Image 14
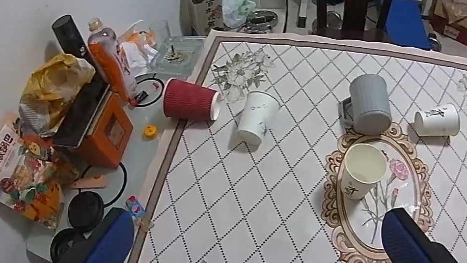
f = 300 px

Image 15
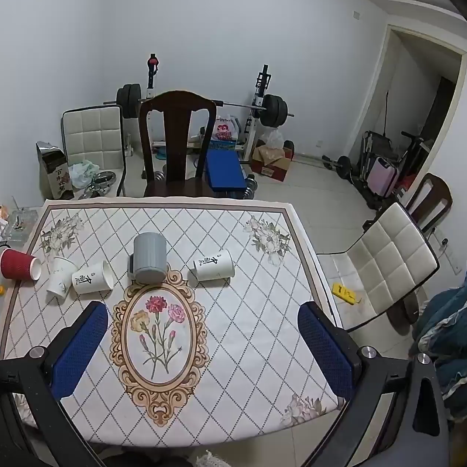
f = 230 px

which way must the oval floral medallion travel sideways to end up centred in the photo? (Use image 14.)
left
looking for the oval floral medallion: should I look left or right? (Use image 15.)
left
